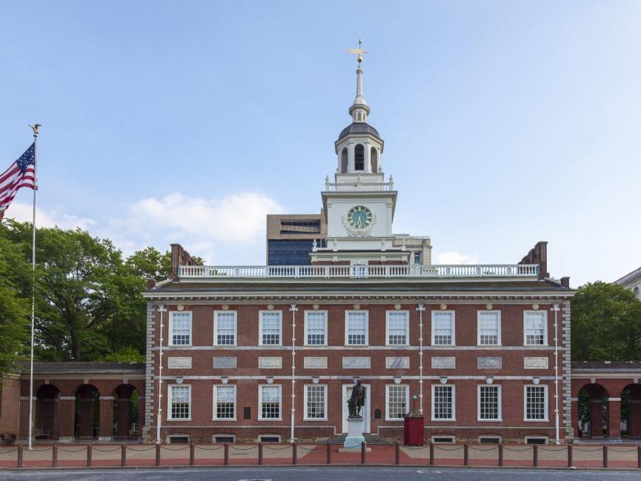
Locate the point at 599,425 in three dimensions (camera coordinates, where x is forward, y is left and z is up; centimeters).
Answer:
(4642, -1645, -1090)

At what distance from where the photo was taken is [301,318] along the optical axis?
4317cm

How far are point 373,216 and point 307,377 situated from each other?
17.6m

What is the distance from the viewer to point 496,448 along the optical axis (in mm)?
38737

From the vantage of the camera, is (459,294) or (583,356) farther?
(583,356)

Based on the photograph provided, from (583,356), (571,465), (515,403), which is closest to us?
(571,465)

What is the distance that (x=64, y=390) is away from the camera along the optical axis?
45502 mm

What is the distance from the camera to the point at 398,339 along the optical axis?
42918 mm

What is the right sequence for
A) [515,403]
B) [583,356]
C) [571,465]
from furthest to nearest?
[583,356]
[515,403]
[571,465]

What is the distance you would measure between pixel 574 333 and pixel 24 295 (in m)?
39.3

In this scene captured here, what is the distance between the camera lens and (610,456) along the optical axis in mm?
34249

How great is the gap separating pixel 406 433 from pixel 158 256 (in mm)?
34175

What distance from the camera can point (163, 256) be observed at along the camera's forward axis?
67112 mm

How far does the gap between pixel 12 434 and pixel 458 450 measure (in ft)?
79.7

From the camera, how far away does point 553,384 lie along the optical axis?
137 ft

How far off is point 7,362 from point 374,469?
20.6m

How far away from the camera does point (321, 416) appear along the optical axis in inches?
1668

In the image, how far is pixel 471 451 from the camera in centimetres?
3676

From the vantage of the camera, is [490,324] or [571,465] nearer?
[571,465]

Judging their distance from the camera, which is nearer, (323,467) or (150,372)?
(323,467)

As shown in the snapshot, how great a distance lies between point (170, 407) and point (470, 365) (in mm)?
16368

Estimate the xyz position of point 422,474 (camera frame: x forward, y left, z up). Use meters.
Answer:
(27.83, -3.61, -8.27)

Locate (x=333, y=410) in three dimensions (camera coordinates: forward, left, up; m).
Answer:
(42.34, -0.68, -9.14)
